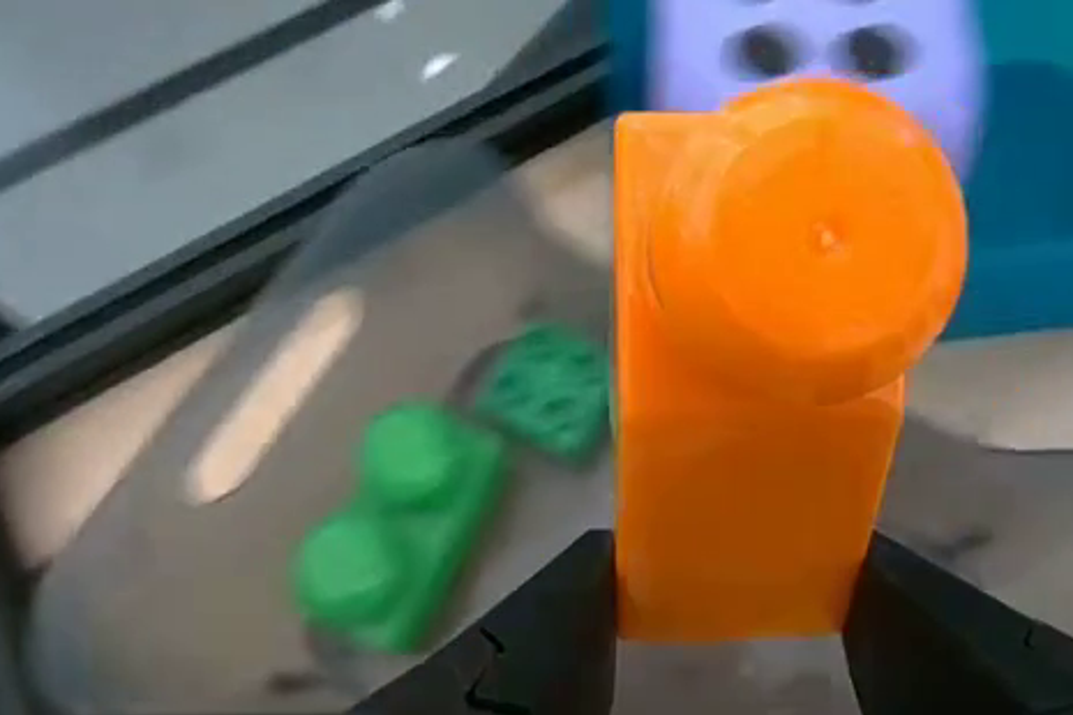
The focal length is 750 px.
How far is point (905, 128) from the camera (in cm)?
6.4
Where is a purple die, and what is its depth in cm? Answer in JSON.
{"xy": [730, 44], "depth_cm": 17.4}
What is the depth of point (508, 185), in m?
0.259
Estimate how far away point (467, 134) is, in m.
0.246
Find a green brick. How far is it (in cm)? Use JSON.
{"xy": [545, 384], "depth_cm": 21.7}
